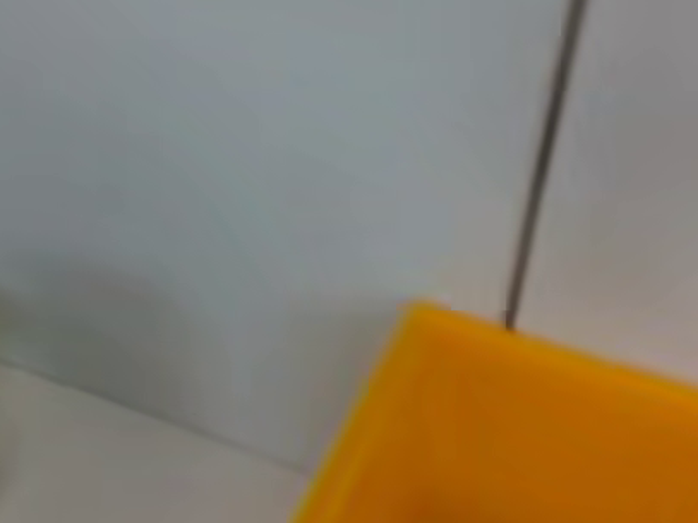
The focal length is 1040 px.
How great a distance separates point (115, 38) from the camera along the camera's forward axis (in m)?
0.352

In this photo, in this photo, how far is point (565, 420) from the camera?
367mm

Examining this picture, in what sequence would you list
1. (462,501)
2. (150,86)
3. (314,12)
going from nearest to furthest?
(314,12), (150,86), (462,501)

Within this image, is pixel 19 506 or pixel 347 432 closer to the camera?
pixel 347 432

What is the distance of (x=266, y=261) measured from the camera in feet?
1.276

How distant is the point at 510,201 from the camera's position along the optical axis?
329mm

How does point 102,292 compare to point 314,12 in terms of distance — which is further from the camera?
point 102,292

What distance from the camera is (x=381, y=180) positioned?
0.344 meters

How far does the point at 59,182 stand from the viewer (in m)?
0.408

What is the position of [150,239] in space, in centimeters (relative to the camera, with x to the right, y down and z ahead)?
(-7.7, -0.9, 40.7)

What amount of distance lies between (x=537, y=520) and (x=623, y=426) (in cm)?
6.9

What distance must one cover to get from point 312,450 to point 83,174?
0.151 metres

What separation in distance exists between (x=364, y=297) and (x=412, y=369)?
3.6 centimetres

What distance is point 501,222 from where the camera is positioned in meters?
0.335

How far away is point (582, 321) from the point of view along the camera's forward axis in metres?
0.352

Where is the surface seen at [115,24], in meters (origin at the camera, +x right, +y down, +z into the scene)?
(-0.076, -0.077, 0.349)

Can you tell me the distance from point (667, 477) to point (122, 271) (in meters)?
0.226

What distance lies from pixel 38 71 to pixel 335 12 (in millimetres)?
123

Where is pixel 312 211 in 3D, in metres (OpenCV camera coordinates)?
(-0.013, -0.017, 0.365)

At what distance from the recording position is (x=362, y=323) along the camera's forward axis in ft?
1.279

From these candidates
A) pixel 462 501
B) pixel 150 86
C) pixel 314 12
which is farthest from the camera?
pixel 462 501

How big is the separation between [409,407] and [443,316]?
35 millimetres
